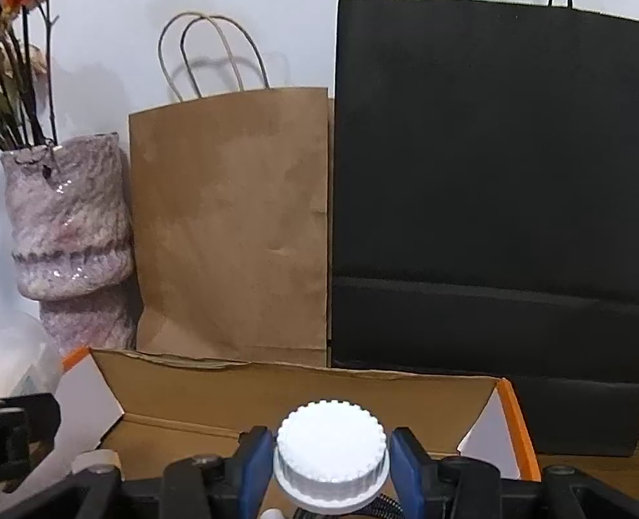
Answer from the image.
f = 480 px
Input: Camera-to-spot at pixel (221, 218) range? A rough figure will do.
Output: 40 centimetres
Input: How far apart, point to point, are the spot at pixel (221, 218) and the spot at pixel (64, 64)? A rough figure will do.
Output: 31 centimetres
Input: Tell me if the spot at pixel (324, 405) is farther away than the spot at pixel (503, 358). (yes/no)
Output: no
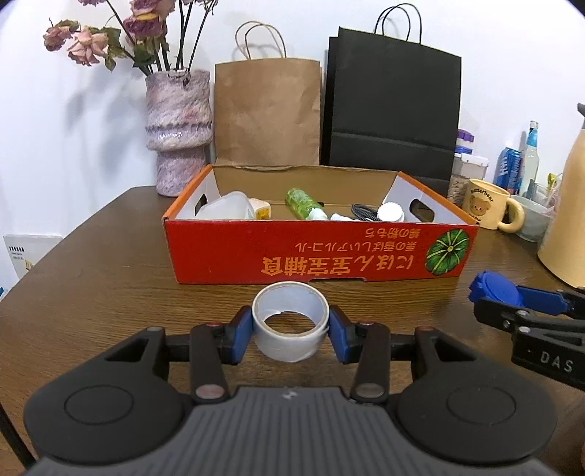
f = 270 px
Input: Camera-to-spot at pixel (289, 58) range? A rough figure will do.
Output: 42 centimetres
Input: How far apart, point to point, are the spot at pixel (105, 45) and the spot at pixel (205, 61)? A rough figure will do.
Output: 23 centimetres
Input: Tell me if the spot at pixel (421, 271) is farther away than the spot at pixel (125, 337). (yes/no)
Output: yes
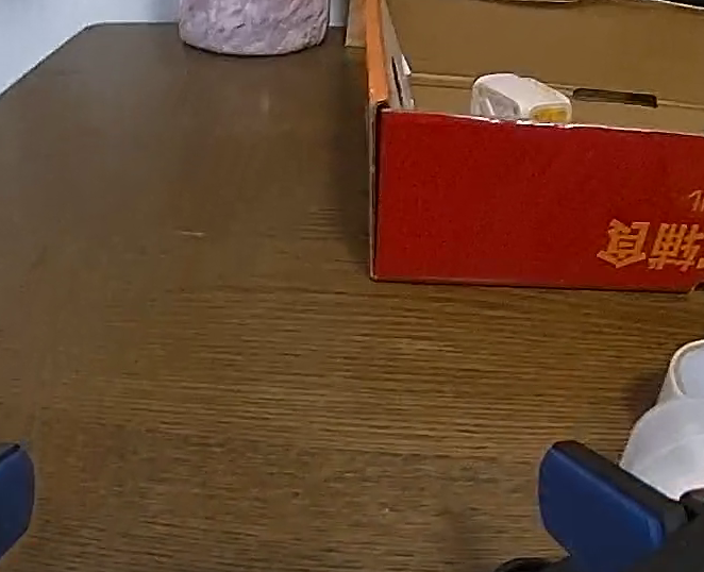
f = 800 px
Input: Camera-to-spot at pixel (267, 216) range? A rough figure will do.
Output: 35 centimetres
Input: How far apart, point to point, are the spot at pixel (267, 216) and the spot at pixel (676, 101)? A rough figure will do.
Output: 30 centimetres
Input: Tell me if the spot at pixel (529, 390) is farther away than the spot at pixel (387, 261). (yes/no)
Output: no
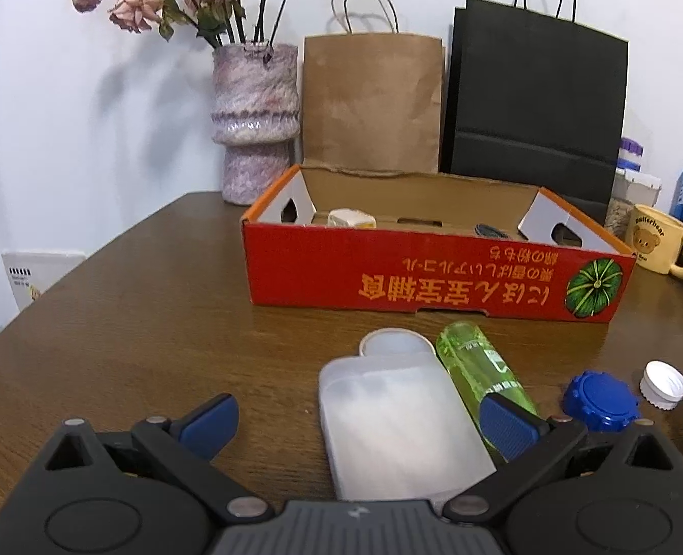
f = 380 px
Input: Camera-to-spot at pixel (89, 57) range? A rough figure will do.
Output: 56 centimetres
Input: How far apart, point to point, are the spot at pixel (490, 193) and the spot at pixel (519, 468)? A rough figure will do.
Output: 45 centimetres
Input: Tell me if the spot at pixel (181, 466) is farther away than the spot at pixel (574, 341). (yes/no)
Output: no
